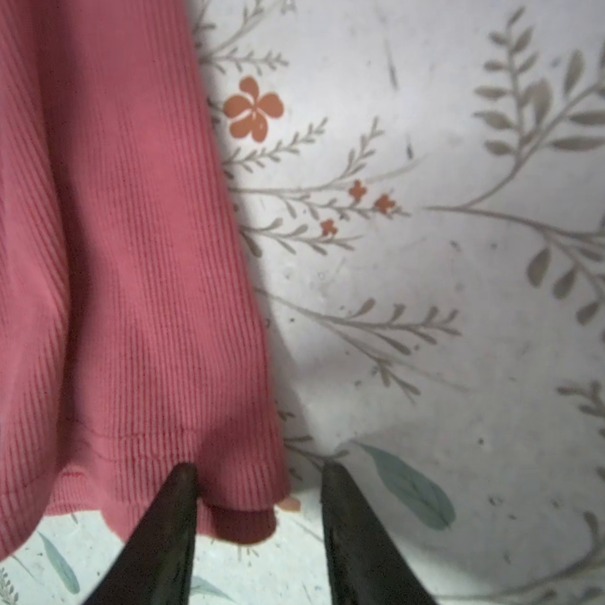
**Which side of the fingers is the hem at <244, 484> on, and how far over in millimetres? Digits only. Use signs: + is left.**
4

